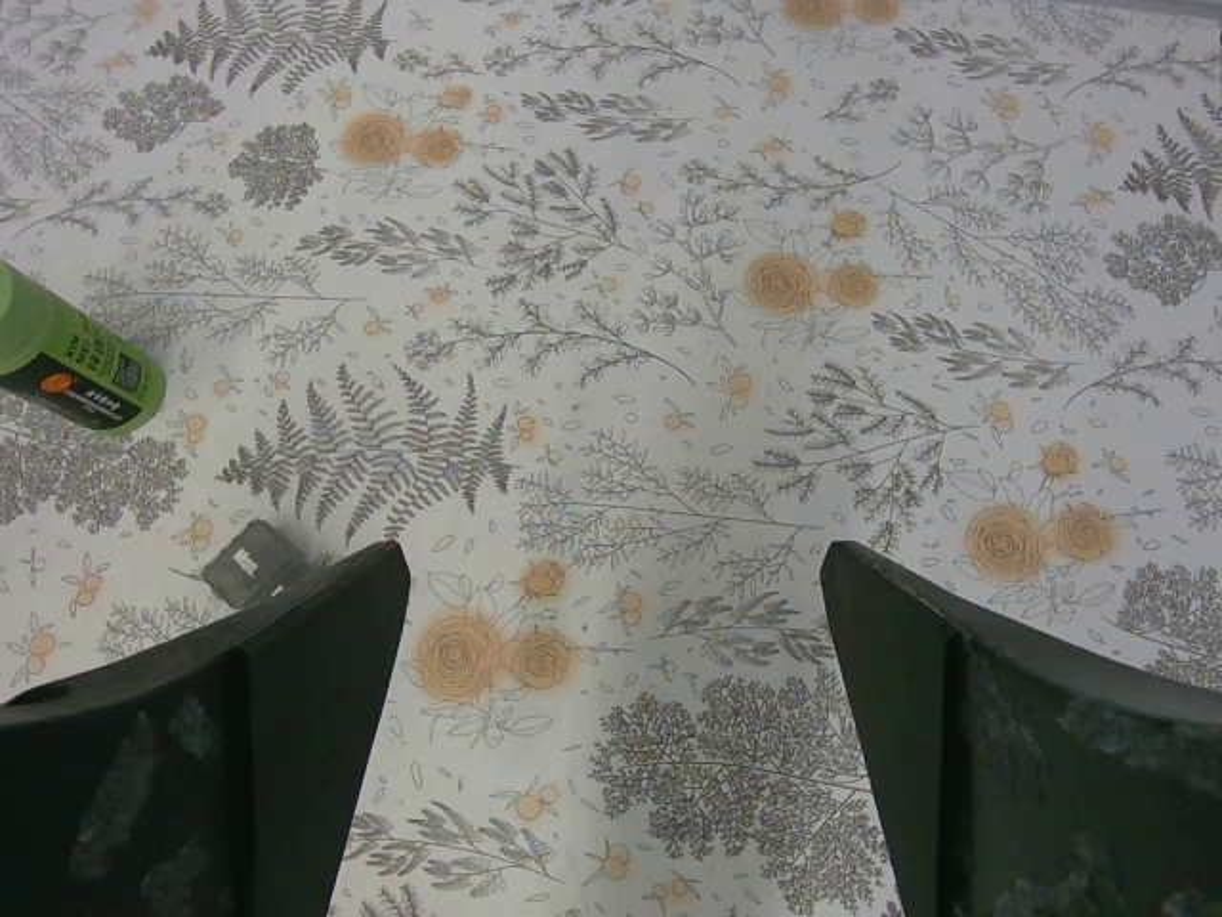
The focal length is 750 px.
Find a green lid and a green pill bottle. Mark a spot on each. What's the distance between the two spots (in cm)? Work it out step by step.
Green lid: pixel (27, 304), depth ~ 31.9 cm
Green pill bottle: pixel (65, 363), depth ~ 34.4 cm
Offset across the image ~ 2.2 cm
Depth offset = 34.4 - 31.9 = 2.5 cm
Total distance = sqrt(offset across the image**2 + depth offset**2) = sqrt(2.2**2 + 2.5**2) = 3.3 cm
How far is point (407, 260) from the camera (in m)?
0.432
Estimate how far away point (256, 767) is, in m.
0.090
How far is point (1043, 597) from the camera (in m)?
0.370
